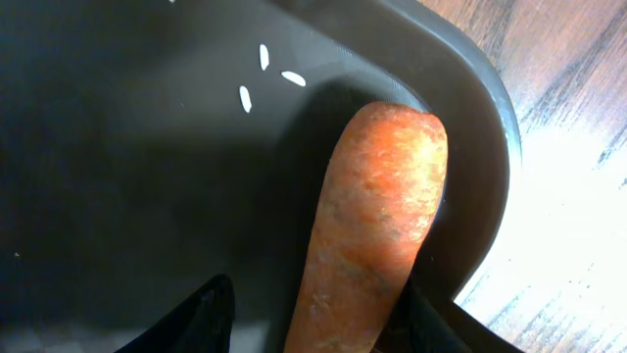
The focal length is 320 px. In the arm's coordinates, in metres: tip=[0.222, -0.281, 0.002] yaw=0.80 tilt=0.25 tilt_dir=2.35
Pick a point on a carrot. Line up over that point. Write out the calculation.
Carrot: at (386, 171)
Where the gripper would land: (312, 290)
Gap right in the picture ≈ 0.016 m
Gap up in the picture ≈ 0.039 m
Picture right, in the arm's axes = (cos(yaw), sin(yaw)) = (cos(0.80), sin(0.80)) = (0.697, 0.717)
Picture up, in the arm's axes = (-sin(yaw), cos(yaw)) = (-0.717, 0.697)
Move = gap right × picture right + gap up × picture up = 0.016 × (0.697, 0.717) + 0.039 × (-0.717, 0.697) = (-0.017, 0.039) m
New position = tip + move = (0.222, -0.281) + (-0.017, 0.039) = (0.205, -0.242) m
Length of the move = √((-0.017)² + 0.039²) = 0.043 m
Lined up before moving (within 0.02 m)? 0.043 ≥ 0.02, so no
